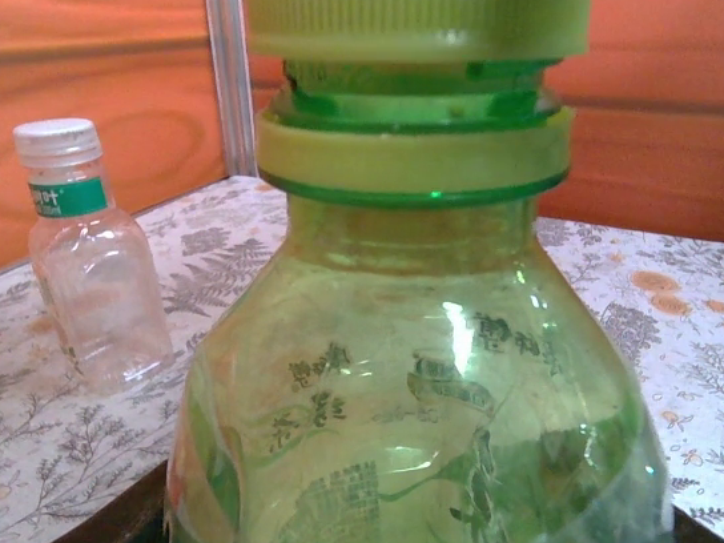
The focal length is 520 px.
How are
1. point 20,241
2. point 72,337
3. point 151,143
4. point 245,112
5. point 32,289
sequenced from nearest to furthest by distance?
point 72,337 → point 32,289 → point 20,241 → point 151,143 → point 245,112

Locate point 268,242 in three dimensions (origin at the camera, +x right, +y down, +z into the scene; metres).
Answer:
(-0.097, -0.030, 0.546)

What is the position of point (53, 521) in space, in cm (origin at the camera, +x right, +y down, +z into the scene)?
(-14.7, 11.9, 24.9)

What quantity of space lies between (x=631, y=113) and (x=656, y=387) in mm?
350

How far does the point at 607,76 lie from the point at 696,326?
0.981 ft

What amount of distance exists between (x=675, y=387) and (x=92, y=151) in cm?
37.7

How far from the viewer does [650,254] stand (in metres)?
0.501

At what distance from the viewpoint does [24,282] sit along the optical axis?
474mm

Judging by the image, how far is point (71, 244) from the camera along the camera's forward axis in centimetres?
29.3

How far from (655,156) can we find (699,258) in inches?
5.25

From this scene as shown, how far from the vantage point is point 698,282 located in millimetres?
448

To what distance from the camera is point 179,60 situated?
2.265 feet

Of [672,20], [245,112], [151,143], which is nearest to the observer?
[672,20]

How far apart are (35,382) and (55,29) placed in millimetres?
390

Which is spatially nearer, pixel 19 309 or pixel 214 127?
pixel 19 309

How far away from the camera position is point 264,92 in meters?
0.759

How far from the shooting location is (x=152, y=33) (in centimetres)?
64.4

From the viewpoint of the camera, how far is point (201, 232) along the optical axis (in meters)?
0.576

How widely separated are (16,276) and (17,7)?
258 millimetres

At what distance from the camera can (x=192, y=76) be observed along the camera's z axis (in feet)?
2.353

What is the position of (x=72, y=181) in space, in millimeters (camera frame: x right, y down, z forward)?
(-157, -49, 284)

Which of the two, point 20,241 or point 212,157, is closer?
point 20,241

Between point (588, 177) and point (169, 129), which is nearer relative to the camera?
point (588, 177)
